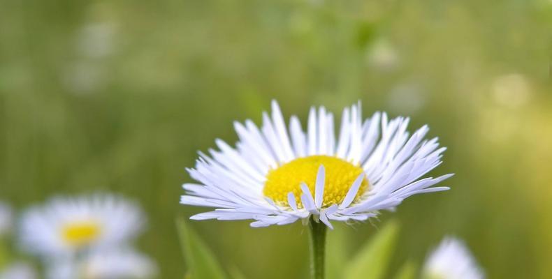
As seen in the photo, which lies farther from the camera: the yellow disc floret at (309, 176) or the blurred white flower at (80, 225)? the blurred white flower
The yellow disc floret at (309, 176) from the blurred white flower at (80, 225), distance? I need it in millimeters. roughly 68 mm
